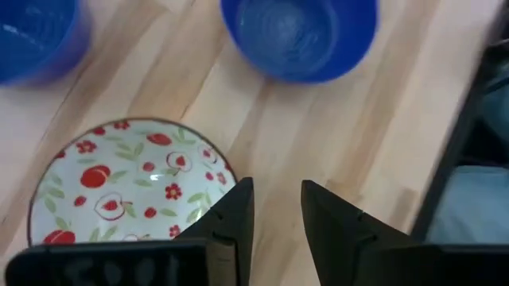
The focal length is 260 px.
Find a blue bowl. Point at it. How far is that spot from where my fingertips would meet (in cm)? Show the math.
Where the fingertips would meet: pixel (280, 191), depth ~ 11.0 cm
Blue bowl: pixel (303, 39), depth ~ 23.1 cm
Forward = object depth - fingertip depth = 23.1 - 11.0 = 12.1 cm
Right of the fingertips ~ 3.2 cm
Down from the fingertips ~ -11.5 cm
Total distance = sqrt(forward**2 + right**2 + down**2) = sqrt(12.1**2 + 3.2**2 + (-11.5)**2) = 17.0 cm
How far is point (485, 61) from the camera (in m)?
0.27
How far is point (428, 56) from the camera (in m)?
0.26
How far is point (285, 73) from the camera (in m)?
0.22
